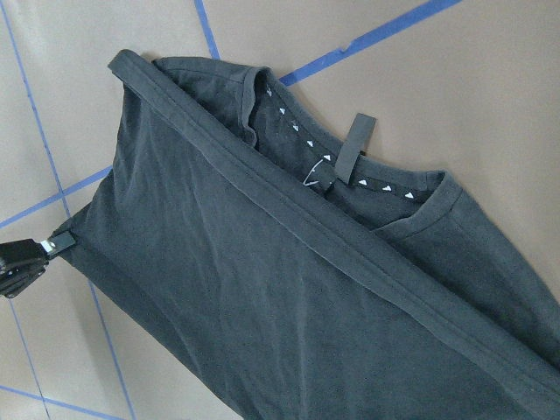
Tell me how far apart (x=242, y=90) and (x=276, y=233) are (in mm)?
136

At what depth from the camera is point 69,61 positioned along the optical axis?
0.546 m

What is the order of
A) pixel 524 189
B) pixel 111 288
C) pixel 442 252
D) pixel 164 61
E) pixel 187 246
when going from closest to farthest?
pixel 524 189, pixel 442 252, pixel 164 61, pixel 187 246, pixel 111 288

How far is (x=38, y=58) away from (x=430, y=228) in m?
0.601

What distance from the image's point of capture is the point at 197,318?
47.7 centimetres

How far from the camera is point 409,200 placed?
12.06 inches

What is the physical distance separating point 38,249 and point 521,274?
56.3 cm

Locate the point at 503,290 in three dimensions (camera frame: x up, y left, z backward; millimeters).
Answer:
(-57, -156, -283)

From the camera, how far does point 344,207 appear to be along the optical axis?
34.2 centimetres

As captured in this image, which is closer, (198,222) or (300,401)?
(300,401)

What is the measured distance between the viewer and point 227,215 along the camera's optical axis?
0.414 meters

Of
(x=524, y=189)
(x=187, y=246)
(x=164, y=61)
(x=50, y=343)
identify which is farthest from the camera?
(x=50, y=343)

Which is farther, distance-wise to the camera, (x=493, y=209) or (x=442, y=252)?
(x=442, y=252)

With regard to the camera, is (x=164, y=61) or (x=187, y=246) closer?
(x=164, y=61)

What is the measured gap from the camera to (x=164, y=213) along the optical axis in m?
0.477

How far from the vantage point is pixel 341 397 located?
0.369 meters

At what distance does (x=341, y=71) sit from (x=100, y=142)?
1.209 feet

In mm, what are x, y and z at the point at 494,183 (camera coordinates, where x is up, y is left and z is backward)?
(17, -145, -274)

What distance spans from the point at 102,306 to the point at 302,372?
38.9 centimetres

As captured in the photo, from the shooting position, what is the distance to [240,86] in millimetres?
376

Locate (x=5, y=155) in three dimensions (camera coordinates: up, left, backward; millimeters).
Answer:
(97, 498, -730)

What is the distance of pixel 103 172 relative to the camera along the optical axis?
55.5 centimetres

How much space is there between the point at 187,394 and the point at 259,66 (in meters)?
0.435
